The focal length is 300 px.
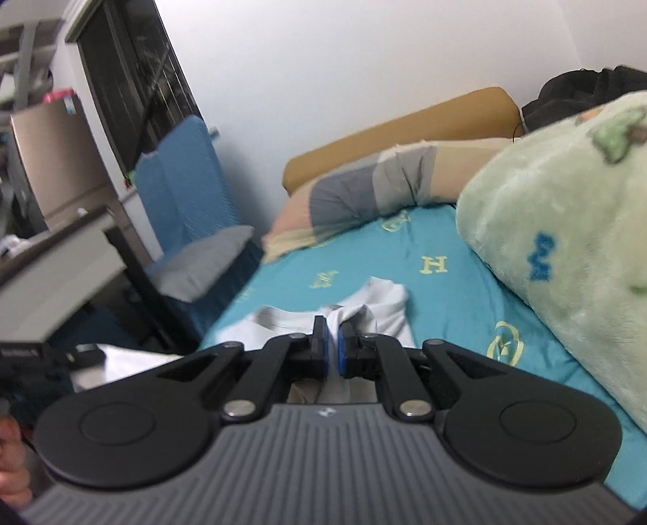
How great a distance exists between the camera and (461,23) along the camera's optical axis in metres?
0.701

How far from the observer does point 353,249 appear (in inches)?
23.52

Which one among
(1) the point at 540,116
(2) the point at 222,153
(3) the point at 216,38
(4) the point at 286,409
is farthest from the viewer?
(2) the point at 222,153

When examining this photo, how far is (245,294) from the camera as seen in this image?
0.626 m

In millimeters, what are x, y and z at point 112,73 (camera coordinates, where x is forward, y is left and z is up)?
(1272, 1371, 1133)

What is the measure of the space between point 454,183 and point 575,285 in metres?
0.416

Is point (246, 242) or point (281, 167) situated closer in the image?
point (246, 242)

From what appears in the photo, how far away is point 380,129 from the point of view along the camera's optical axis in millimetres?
912

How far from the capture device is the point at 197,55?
3.350 feet

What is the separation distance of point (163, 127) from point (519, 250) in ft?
5.598

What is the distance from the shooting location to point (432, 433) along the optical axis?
0.157ft

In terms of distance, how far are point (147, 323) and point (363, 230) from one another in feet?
4.298

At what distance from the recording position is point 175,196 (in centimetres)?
120.7

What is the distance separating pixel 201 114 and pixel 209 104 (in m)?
0.067

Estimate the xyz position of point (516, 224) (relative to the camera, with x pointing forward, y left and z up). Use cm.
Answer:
(26.1, -19.0, 2.8)

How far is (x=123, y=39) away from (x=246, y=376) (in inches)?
82.19

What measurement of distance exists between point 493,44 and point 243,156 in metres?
1.077

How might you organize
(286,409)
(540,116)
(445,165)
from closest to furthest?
(286,409), (540,116), (445,165)

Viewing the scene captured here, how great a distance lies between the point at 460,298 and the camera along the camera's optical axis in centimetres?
35.3

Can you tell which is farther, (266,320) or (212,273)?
(212,273)

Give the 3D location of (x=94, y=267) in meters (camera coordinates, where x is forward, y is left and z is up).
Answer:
(0.630, 0.630, -0.044)

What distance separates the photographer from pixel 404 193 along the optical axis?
2.089ft

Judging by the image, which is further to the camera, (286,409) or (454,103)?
(454,103)
